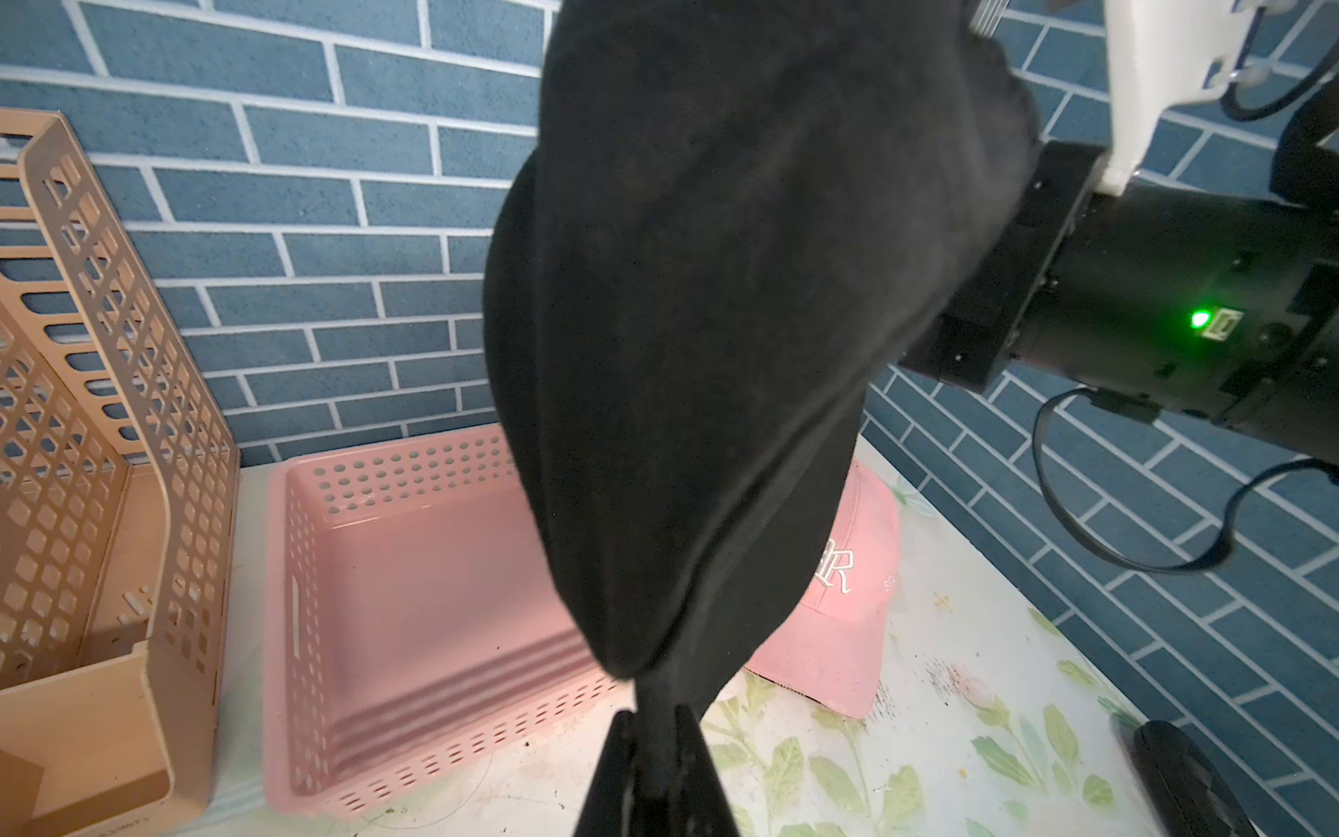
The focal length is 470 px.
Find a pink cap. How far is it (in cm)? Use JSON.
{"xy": [820, 655], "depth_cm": 43.6}
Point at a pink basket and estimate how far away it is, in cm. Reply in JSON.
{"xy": [429, 658], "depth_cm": 38.1}
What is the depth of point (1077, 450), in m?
0.53
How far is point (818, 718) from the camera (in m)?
0.41
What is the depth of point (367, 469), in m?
0.43
